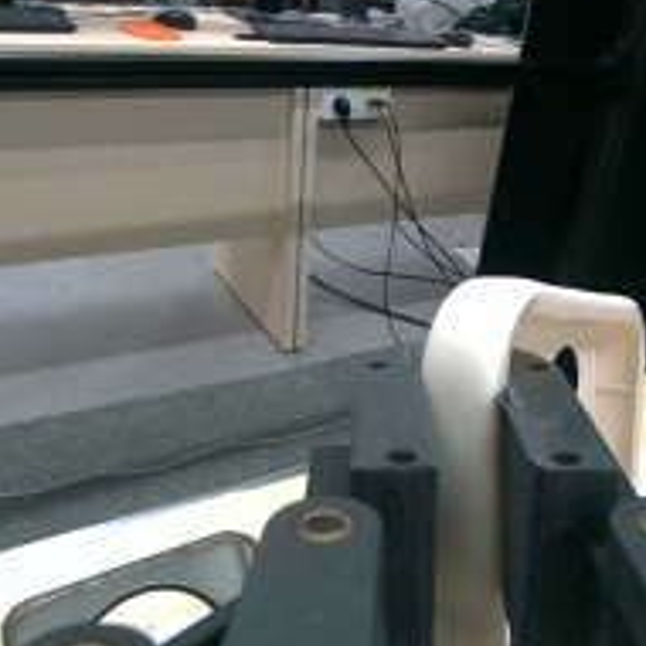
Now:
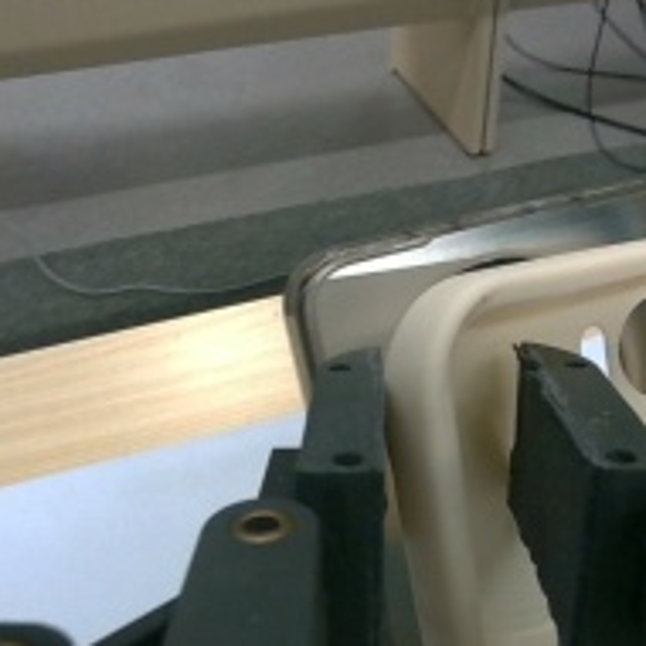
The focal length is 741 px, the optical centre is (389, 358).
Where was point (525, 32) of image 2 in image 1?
[331, 239]
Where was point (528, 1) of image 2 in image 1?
[328, 223]
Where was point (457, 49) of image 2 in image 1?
[268, 259]
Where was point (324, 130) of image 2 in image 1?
[145, 328]
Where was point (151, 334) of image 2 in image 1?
out of view
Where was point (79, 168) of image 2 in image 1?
out of view
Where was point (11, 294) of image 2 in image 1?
out of view
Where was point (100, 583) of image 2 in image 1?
out of view
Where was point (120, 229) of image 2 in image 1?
out of view
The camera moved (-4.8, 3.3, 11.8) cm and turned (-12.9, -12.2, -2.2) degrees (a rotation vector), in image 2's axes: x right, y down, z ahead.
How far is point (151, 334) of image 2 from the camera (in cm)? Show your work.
In image 1: out of view, so can't triangulate
Depth by eye ≈ 35.5 cm
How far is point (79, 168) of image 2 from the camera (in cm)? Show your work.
In image 1: out of view, so can't triangulate
Depth by eye ≈ 177.1 cm
